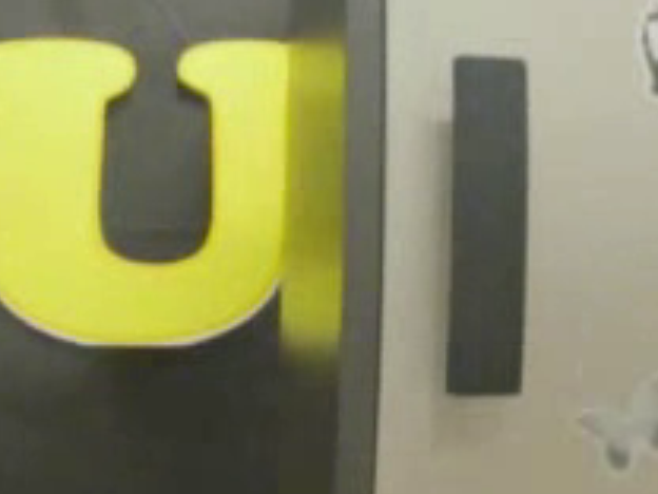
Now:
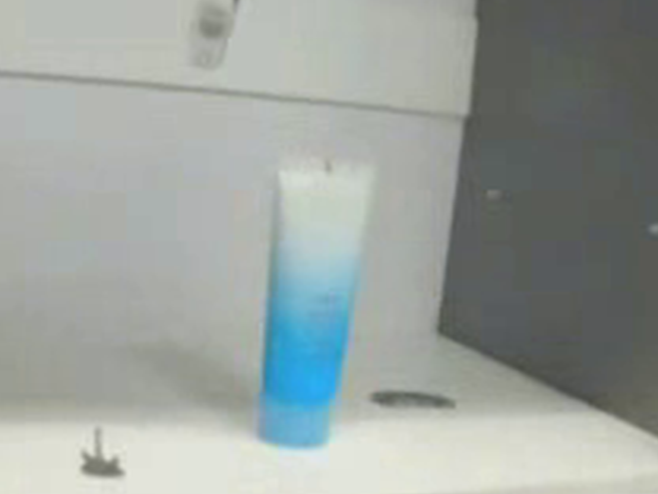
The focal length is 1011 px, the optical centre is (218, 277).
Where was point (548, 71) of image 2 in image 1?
out of view
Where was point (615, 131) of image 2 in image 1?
out of view
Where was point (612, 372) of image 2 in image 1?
out of view
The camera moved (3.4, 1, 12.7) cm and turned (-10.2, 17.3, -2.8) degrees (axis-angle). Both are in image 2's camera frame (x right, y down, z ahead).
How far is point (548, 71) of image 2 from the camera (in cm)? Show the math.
Match in image 1: out of view, so can't triangulate
Depth: about 57.4 cm
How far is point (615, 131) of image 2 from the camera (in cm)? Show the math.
Match in image 1: out of view, so can't triangulate
Depth: about 51.2 cm
